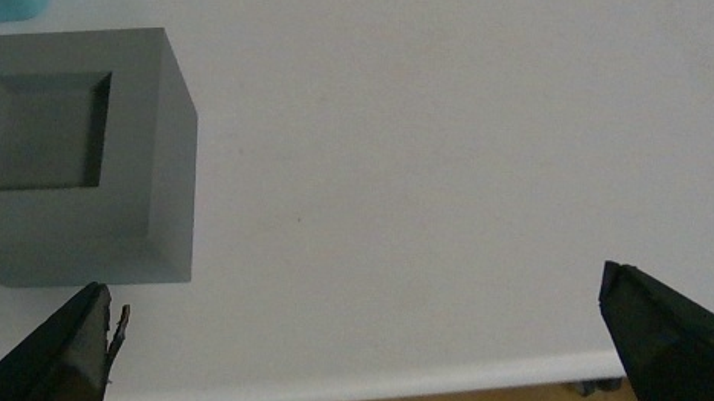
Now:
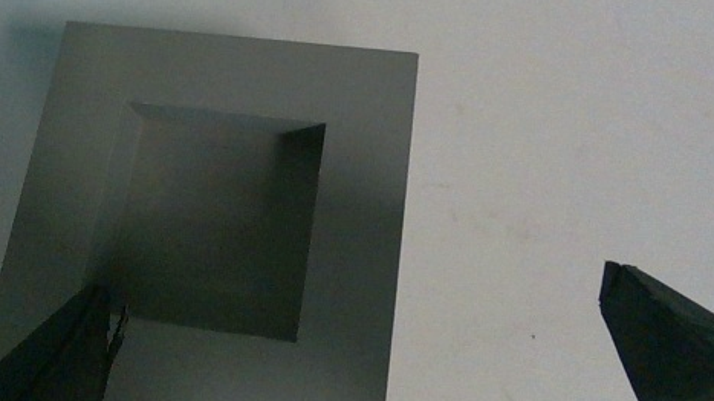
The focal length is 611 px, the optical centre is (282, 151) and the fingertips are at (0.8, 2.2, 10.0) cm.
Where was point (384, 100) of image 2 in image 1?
[144, 54]
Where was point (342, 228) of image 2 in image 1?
[123, 124]
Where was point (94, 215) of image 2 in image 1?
out of view
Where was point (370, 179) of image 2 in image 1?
[138, 96]
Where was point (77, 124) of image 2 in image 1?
out of view
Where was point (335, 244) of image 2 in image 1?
[119, 132]
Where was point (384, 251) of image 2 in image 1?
[146, 132]
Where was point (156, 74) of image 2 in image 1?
[10, 59]
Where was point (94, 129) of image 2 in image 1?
out of view
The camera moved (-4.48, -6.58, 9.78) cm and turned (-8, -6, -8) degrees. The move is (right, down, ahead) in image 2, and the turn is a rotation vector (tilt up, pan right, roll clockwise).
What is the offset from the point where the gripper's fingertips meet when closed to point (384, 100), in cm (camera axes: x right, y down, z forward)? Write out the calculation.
Same point in image 1: (144, 54)
Lens distortion: small
Corrected for the turn = (144, 54) rotated by (8, 6, 8) degrees = (227, -48)
Disparity in x = 227 - 384 = -157 px
Pixels from centre = 227 - 282 = -55 px
Depth = (focal length × move right - pixels from centre × move ahead) / disparity = (611 × (-4.48) - (-55) × 9.78) / (-157) = (-2737.28 - (-537.9)) / (-157) = -2199.38 / (-157) = 14.0 cm
Right of the camera = (x - centre x) × depth / focal length = (384 - 282) × 14.0 / 611 = 2.3 cm
Down from the camera = (y - centre y) × depth / focal length = (100 - 151) × 14.0 / 611 = -1.2 cm
From the fingertips = (right, down, depth) - fingertips = (2.3, -1.2, 14.0) - (0.8, 2.2, 10.0) = (1.5, -3.4, 4.0) cm
Between the fingers? no
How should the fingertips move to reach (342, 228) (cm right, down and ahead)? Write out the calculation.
Same point in image 1: (123, 124)
Lens distortion: small
Corrected for the turn = (123, 124) rotated by (8, 6, 8) degrees = (199, 22)
Disparity in y = 22 - 228 = -206 px
Pixels from centre = 22 - 151 = -129 px
Depth = (focal length × move down - pixels from centre × move ahead) / disparity = (611 × (-6.58) - (-129) × 9.78) / (-206) = (-4020.38 - (-1261.62)) / (-206) = -2758.76 / (-206) = 13.4 cm
Right of the camera = (x - centre x) × depth / focal length = (342 - 282) × 13.4 / 611 = 1.3 cm
Down from the camera = (y - centre y) × depth / focal length = (228 - 151) × 13.4 / 611 = 1.7 cm
From the fingertips = (right, down, depth) - fingertips = (1.3, 1.7, 13.4) - (0.8, 2.2, 10.0) = (0.5, -0.5, 3.4) cm
Between the fingers? no
